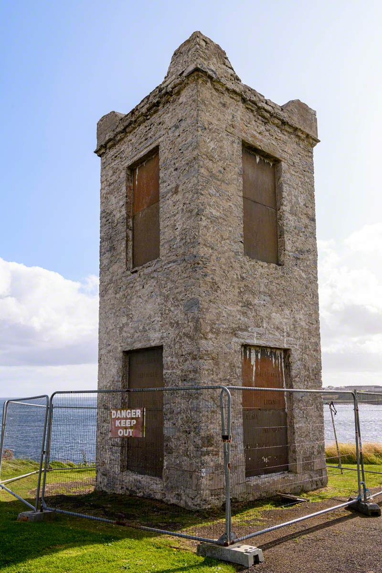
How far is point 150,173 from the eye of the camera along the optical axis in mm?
10438

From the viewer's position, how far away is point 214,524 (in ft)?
22.9

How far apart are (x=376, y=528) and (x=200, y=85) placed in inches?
326

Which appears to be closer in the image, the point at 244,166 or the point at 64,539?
the point at 64,539

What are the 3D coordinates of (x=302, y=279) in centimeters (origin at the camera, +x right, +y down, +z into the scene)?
(257, -16, 1065)

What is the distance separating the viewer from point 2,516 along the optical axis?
295 inches

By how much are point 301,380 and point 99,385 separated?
4525mm

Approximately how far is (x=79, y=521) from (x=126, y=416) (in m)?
1.74

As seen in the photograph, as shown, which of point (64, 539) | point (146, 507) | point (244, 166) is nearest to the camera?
point (64, 539)

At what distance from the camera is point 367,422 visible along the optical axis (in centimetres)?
962

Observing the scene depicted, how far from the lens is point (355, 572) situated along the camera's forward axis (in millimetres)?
5125

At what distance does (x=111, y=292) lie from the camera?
1076 centimetres

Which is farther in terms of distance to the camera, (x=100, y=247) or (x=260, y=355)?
(x=100, y=247)

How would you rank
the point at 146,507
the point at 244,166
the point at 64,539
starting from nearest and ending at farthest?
1. the point at 64,539
2. the point at 146,507
3. the point at 244,166

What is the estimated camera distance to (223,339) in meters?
8.59

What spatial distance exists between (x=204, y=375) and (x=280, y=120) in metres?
6.45

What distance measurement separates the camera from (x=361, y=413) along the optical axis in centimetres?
895

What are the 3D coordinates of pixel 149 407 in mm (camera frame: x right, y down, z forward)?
(-827, 2397, 9188)

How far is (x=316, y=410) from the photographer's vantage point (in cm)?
1028

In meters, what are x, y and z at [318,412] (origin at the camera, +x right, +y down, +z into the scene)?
(2.85, 2.80, 10.34)

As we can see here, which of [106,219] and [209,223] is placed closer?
[209,223]

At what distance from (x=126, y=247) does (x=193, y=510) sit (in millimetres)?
5661

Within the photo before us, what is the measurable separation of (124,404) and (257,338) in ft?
10.4
